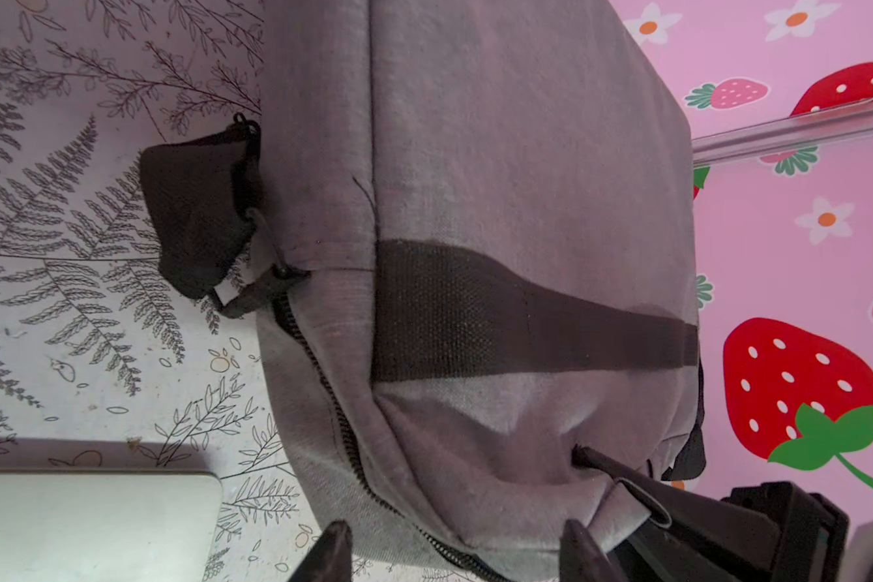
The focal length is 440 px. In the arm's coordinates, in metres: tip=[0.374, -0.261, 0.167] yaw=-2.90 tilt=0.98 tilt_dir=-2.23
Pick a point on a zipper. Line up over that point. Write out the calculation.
Zipper: pixel (325, 382)
Spot straight below the gripper: (375, 496)
Gap right in the image ≈ -0.006 m
Gap up in the image ≈ 0.026 m
Image right, in the arm's axes = (cos(yaw), sin(yaw)) = (cos(-2.90), sin(-2.90)) = (-0.971, -0.239)
Image up, in the arm's axes = (-sin(yaw), cos(yaw)) = (0.239, -0.971)
Move = gap right × image right + gap up × image up = -0.006 × (-0.971, -0.239) + 0.026 × (0.239, -0.971) = (0.012, -0.024) m
Goal = tip + move = (0.374, -0.261) + (0.012, -0.024) = (0.386, -0.285) m
Distance to move = √(0.012² + (-0.024)²) = 0.027 m
Lined up to begin with (within 0.02 m)? 0.027 ≥ 0.02, so no
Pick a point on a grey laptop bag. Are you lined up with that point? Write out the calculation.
Grey laptop bag: pixel (492, 117)
Spot straight below the gripper: (375, 496)
Gap right in the image ≈ 0.059 m
Gap up in the image ≈ 0.116 m
Image right, in the arm's axes = (cos(yaw), sin(yaw)) = (cos(-2.90), sin(-2.90)) = (-0.971, -0.239)
Image up, in the arm's axes = (-sin(yaw), cos(yaw)) = (0.239, -0.971)
Move = gap right × image right + gap up × image up = 0.059 × (-0.971, -0.239) + 0.116 × (0.239, -0.971) = (-0.030, -0.127) m
Goal = tip + move = (0.374, -0.261) + (-0.030, -0.127) = (0.344, -0.388) m
Distance to move = √((-0.030)² + (-0.127)²) = 0.130 m
Lined up (within 0.02 m)? 0.130 ≥ 0.02, so no
